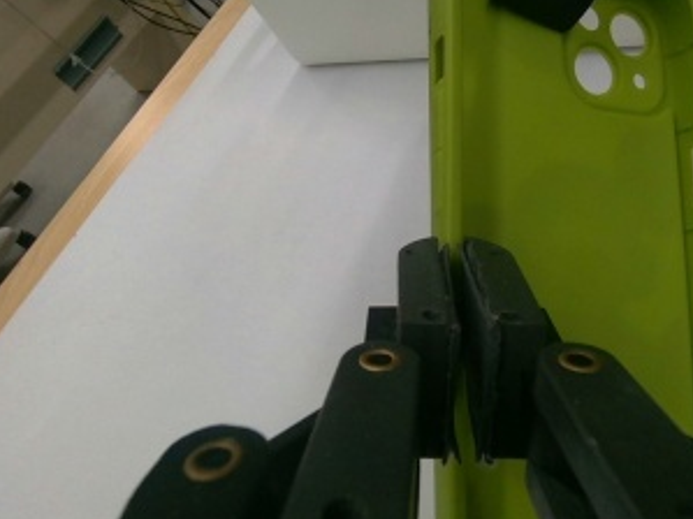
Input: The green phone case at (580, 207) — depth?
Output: 5.7 in
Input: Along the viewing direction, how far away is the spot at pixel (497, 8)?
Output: 5.2 in
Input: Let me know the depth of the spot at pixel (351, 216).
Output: 11.2 in
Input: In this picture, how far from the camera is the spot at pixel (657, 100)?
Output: 6.0 in
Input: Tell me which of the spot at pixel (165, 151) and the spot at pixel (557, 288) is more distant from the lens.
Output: The spot at pixel (165, 151)
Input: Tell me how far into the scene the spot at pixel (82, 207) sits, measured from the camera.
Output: 18.8 in
